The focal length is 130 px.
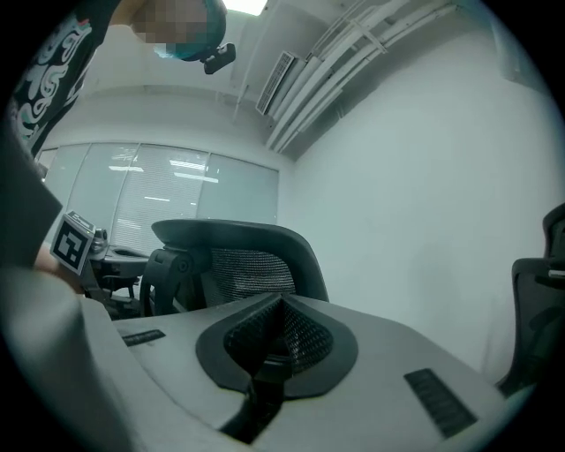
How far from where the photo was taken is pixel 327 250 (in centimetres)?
138.3

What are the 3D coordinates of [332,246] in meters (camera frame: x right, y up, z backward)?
(0.523, -0.224, -1.325)

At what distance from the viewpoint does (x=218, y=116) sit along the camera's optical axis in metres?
1.73

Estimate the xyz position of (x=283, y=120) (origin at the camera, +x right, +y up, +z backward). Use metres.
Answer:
(0.026, 1.420, -1.537)

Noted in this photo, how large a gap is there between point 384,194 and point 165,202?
2.29m

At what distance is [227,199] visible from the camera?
1.70 metres

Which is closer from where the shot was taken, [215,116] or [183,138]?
[183,138]

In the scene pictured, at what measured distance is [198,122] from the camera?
1.57 meters

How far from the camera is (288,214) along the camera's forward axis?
2.08m

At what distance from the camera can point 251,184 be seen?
6.177 feet

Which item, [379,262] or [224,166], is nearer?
[379,262]

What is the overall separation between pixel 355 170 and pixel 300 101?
106.5cm

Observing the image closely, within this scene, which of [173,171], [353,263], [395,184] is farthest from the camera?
[173,171]

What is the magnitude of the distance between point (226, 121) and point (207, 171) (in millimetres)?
1006

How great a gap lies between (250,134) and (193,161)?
1.02m

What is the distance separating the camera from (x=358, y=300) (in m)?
0.95

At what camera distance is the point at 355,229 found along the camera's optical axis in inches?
43.50

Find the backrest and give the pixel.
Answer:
(236, 253)
